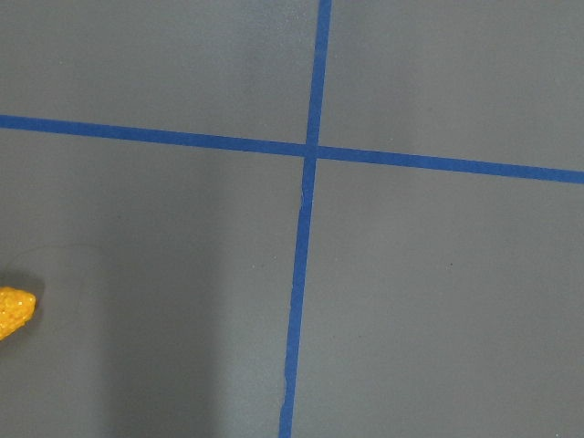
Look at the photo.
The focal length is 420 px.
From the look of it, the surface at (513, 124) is 0.347m from the camera.
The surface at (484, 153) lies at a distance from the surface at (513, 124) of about 0.035m.
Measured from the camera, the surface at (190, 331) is 0.335m away.
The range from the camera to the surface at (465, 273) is 0.347m.
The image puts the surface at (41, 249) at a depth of 0.328m.
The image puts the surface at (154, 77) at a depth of 0.330m.
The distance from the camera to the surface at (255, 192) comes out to 0.336m.
